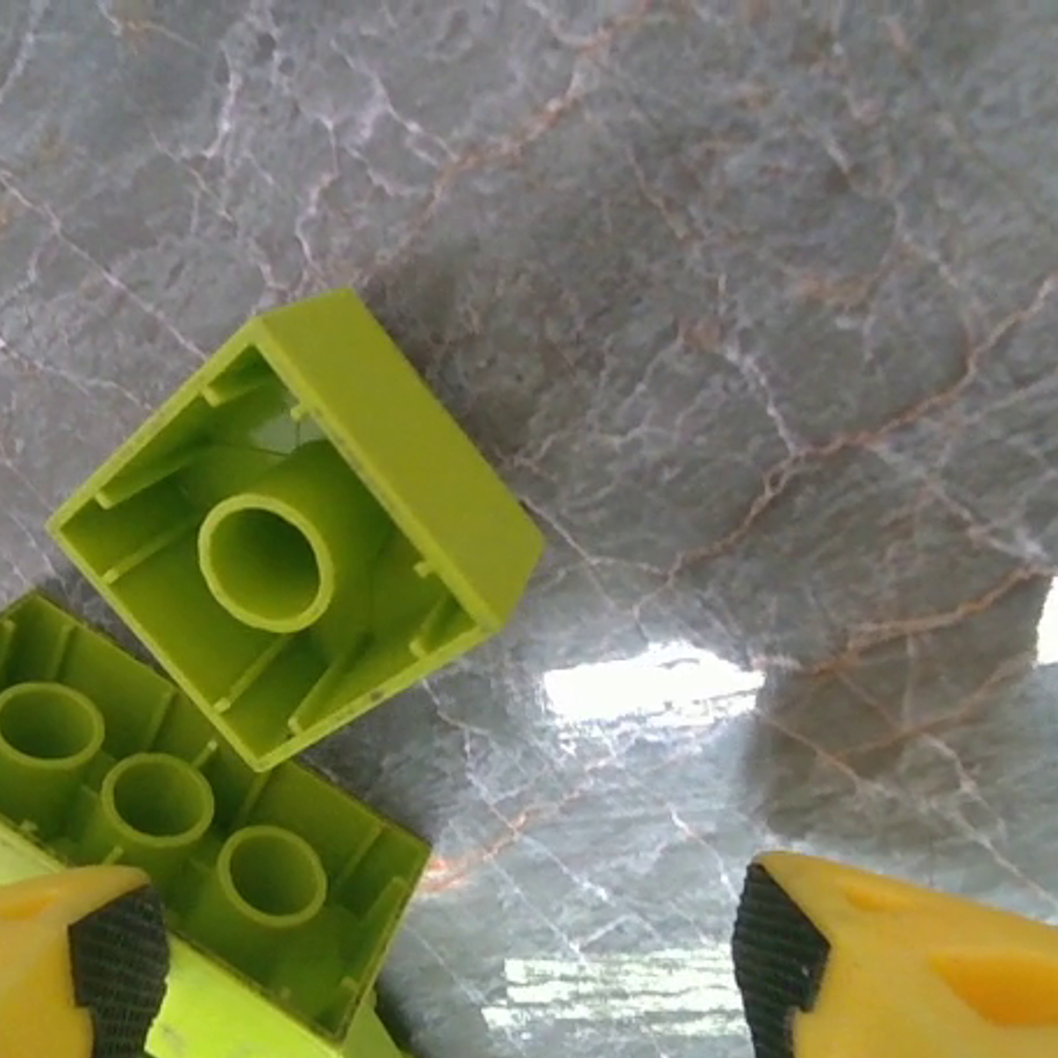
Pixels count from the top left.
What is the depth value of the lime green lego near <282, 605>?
approximately 87 mm

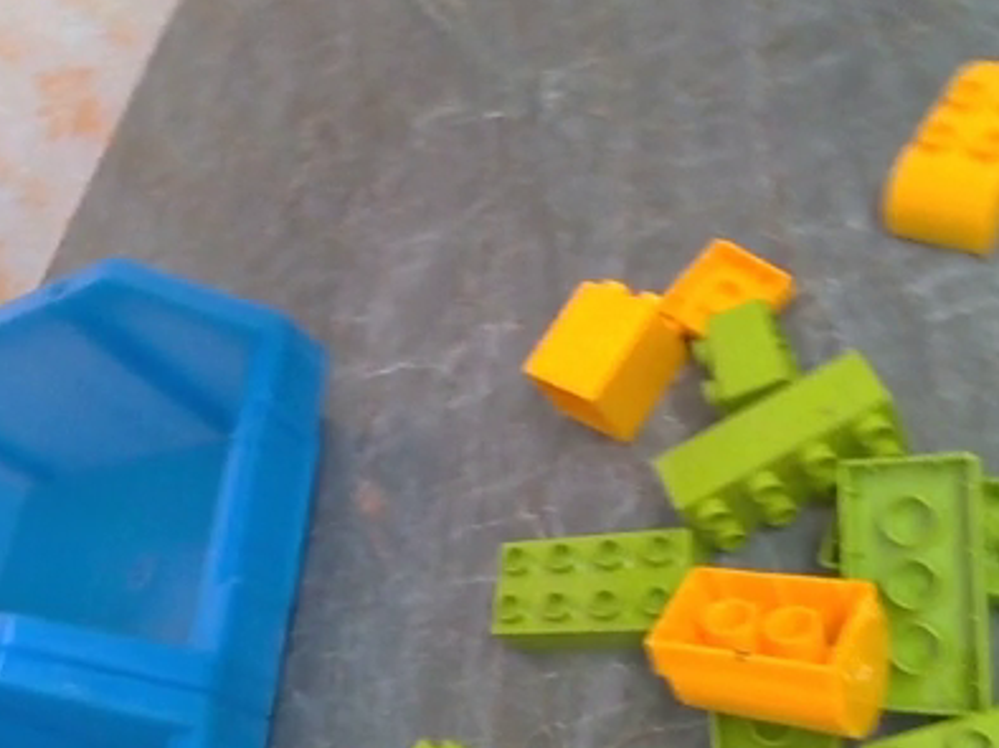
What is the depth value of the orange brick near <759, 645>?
approximately 248 mm

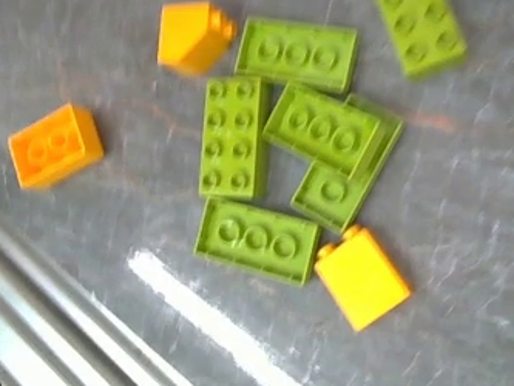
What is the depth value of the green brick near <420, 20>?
approximately 301 mm

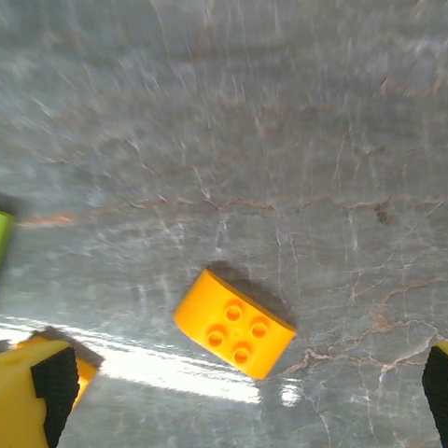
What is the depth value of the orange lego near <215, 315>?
approximately 189 mm

